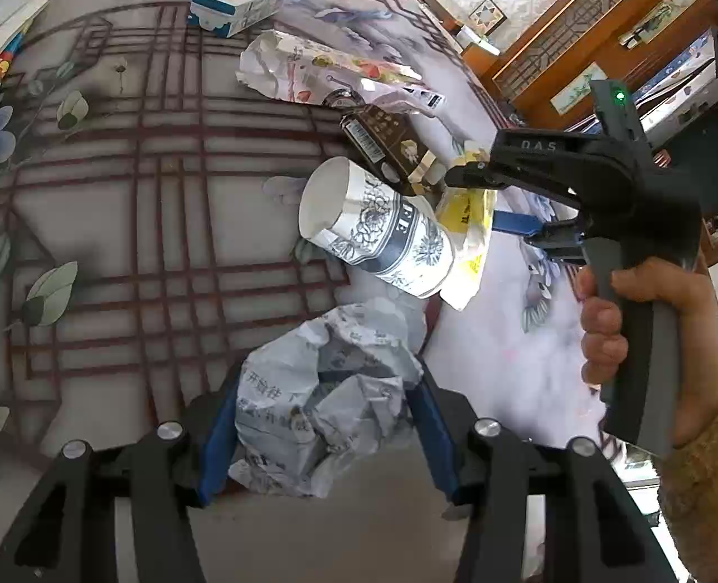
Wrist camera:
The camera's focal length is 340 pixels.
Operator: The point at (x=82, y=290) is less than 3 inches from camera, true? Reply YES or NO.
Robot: NO
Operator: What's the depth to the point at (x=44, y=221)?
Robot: Roughly 5.0 inches.
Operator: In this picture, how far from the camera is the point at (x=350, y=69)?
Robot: Roughly 8.4 inches from the viewpoint.
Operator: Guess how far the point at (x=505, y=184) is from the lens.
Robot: It's roughly 7.8 inches from the lens.
